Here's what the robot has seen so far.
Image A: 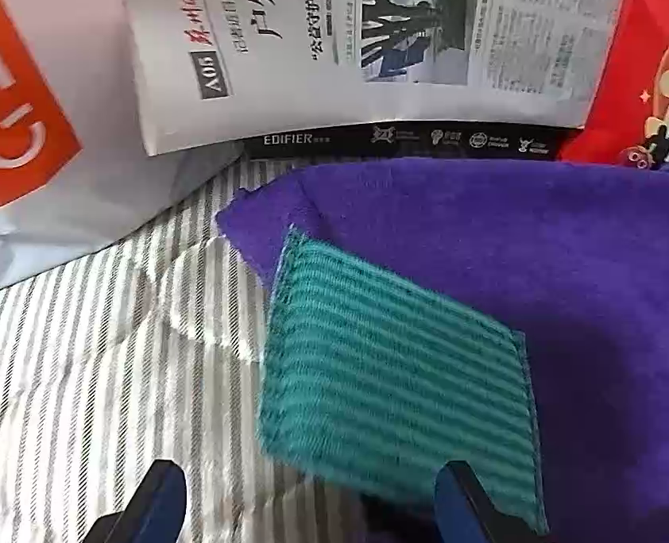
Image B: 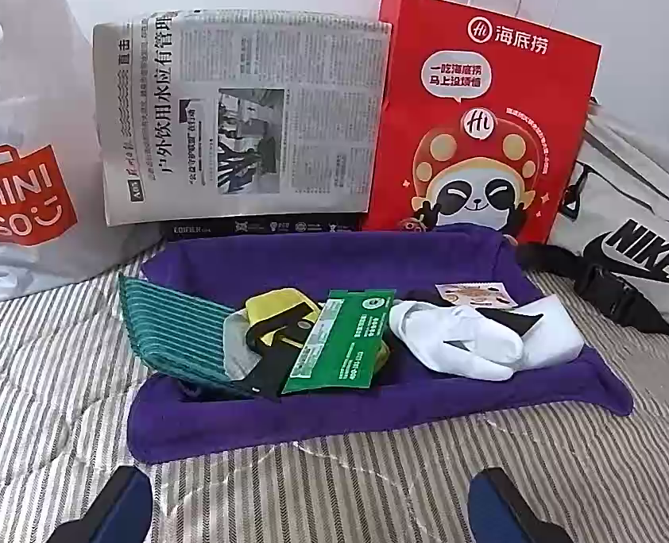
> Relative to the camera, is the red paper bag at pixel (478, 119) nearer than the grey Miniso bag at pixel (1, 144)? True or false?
false
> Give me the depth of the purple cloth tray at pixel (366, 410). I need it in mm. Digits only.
311
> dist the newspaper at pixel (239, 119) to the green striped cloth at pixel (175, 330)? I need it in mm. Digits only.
227
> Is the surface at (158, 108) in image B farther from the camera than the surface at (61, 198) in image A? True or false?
true
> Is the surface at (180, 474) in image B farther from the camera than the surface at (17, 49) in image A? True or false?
true
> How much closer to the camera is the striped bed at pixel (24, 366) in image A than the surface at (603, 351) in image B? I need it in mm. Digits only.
244
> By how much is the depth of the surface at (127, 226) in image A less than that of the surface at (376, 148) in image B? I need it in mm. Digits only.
238
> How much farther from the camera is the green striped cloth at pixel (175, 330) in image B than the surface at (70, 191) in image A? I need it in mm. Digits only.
107
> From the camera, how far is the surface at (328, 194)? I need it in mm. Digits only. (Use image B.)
491
